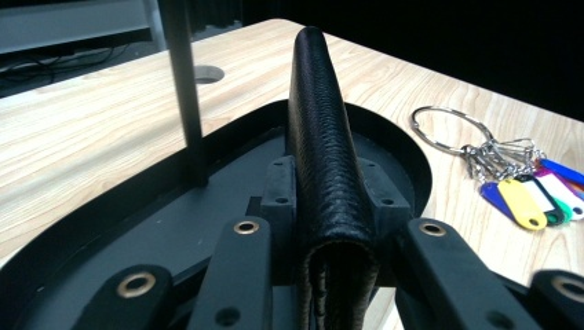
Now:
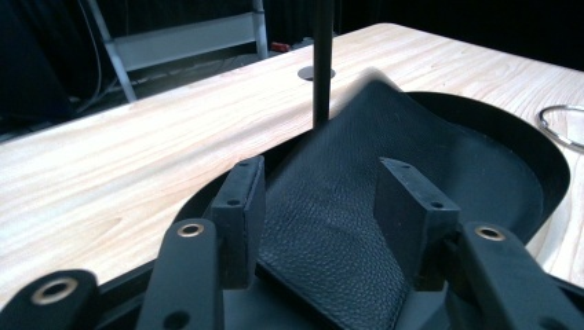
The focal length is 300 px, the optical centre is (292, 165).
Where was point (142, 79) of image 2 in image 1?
[2, 68]
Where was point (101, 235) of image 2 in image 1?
out of view
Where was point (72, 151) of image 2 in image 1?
out of view
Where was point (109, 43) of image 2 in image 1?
out of view
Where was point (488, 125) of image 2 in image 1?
[369, 130]
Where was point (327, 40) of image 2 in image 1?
[185, 51]
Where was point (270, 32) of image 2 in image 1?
[167, 18]
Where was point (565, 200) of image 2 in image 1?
[432, 198]
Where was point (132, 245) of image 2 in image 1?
out of view
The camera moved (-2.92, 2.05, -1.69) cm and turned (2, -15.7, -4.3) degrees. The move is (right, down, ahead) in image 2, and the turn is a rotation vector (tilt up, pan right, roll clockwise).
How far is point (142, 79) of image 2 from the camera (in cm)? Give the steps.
Same point in image 1: (2, 68)
Lens distortion: small
Without the rotation = (2, 68) rotated by (-2, 15.7, 4.3) degrees = (138, 81)
Shift in x = 138 - 142 = -4 px, too small to triangulate
Depth ≈ 174.5 cm
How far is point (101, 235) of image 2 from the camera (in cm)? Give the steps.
Same point in image 1: out of view, so can't triangulate
Depth ≈ 20.9 cm
